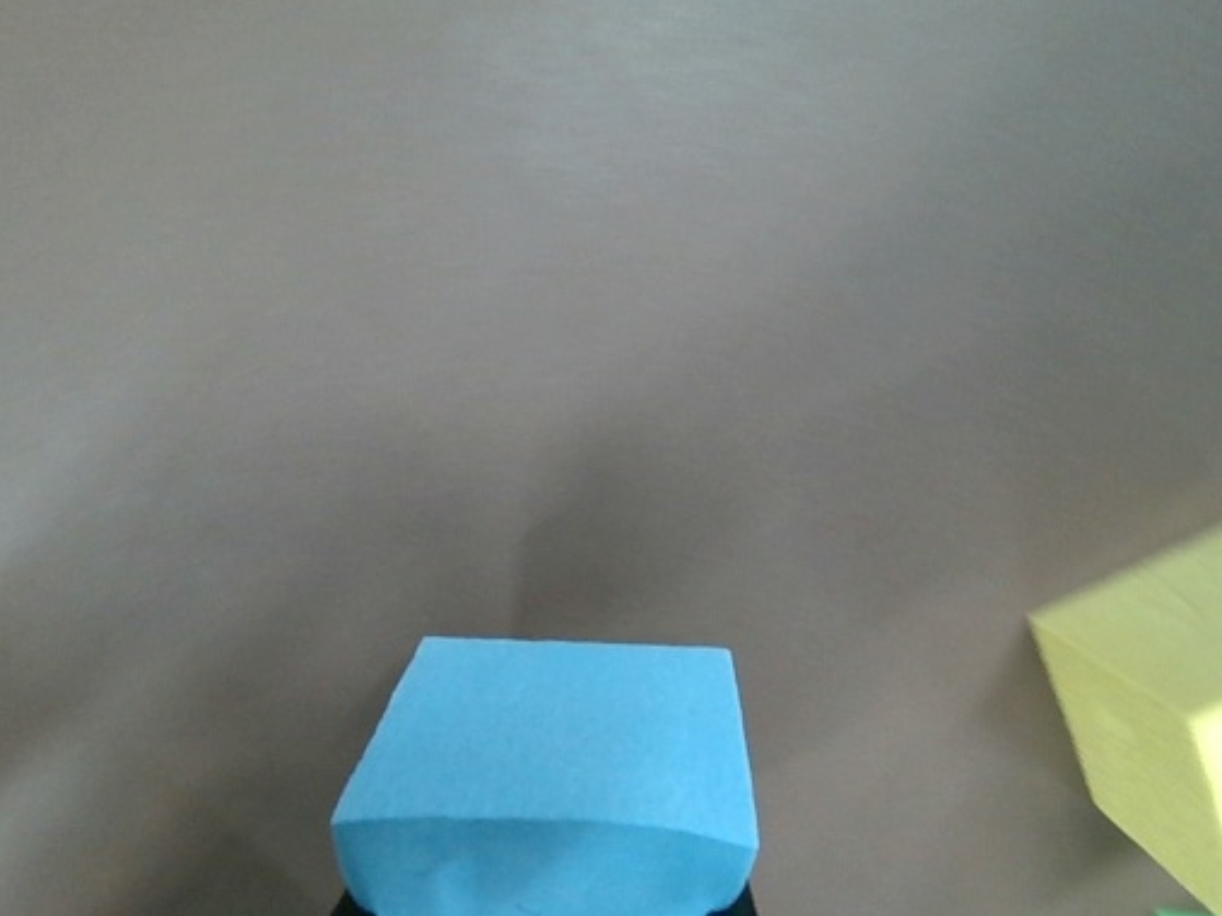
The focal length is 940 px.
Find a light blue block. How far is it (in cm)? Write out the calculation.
Pixel: (545, 818)
Opposite edges: (348, 882), (745, 882)
Size in the image = 745 - 348 = 397 px
Physical size ≈ 5.5 cm
Distance = focal length × physical size / size in the image = 940 × 5.5 / 397 = 13.0 cm
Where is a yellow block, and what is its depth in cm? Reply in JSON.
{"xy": [1215, 668], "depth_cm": 18.4}
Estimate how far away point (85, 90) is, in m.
0.184
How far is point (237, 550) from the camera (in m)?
0.209
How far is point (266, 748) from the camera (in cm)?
22.1
